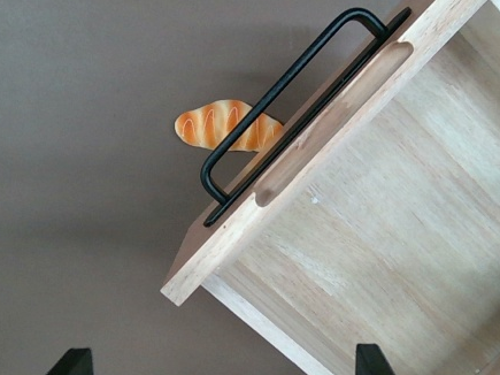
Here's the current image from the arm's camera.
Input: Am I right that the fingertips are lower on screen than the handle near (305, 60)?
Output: Yes.
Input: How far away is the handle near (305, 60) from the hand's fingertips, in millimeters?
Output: About 196 mm.
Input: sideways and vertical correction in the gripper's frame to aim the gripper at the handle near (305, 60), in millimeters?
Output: Right by 46 mm, then up by 114 mm.
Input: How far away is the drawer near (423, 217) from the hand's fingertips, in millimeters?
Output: About 281 mm.
